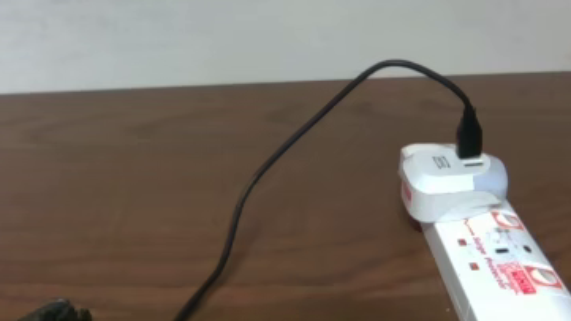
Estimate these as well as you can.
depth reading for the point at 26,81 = 0.62 meters
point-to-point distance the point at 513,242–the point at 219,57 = 0.40 meters
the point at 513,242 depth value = 0.32 meters
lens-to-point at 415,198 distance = 0.34 meters
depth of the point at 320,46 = 0.60 meters
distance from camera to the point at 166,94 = 0.61 meters
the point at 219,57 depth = 0.61 meters
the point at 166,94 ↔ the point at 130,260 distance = 0.28 meters
